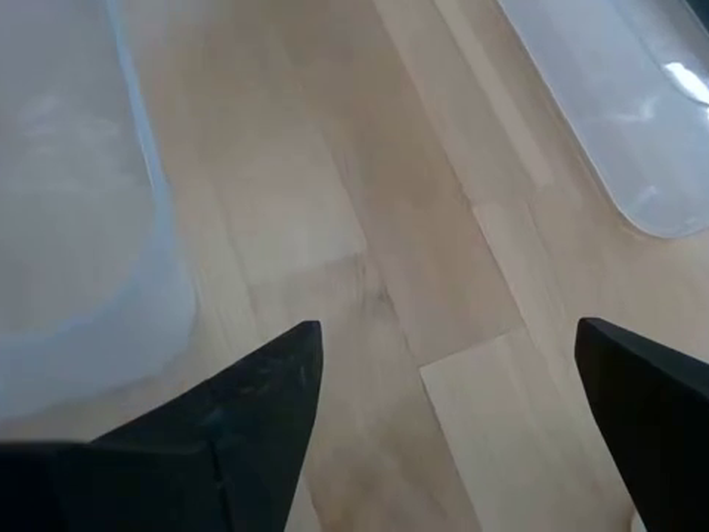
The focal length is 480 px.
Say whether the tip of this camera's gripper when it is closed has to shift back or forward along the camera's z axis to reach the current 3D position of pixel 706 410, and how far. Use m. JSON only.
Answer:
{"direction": "back", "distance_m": 0.046}

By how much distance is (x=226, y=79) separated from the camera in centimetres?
20.8

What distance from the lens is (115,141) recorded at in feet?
0.624

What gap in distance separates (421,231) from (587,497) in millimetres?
114

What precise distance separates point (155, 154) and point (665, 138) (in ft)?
0.770

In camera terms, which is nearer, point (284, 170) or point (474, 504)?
point (474, 504)

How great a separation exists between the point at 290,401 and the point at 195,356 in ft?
0.292

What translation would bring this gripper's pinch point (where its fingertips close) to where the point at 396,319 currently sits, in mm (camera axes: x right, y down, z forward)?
(-5, 2, 68)

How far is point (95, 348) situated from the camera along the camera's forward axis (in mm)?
161

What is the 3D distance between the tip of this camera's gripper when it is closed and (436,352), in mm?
68

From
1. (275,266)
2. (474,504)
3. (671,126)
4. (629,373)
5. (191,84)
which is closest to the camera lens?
(629,373)

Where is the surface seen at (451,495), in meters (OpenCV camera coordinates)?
(0.032, 0.076, 0.155)

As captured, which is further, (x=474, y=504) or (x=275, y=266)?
(x=275, y=266)

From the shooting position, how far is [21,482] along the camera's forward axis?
0.038m

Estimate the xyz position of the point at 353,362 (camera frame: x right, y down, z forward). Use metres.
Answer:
(0.000, 0.034, 0.169)

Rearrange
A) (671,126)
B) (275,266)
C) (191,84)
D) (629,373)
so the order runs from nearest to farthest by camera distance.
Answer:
(629,373) < (275,266) < (191,84) < (671,126)

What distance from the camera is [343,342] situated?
0.561 ft

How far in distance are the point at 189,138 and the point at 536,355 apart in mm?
160

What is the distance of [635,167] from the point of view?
215mm

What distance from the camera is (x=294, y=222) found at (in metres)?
0.186

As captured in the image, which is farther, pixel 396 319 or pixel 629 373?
pixel 396 319

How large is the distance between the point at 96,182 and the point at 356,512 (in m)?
0.147

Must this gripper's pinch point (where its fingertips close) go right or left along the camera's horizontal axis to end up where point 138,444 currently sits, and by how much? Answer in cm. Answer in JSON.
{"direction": "left", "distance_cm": 4.6}

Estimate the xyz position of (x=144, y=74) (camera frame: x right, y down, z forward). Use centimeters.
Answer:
(-8.6, -7.9, 20.3)

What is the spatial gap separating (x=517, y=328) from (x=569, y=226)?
0.181ft

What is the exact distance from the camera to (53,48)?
0.203 metres

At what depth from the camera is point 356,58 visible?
0.725 ft
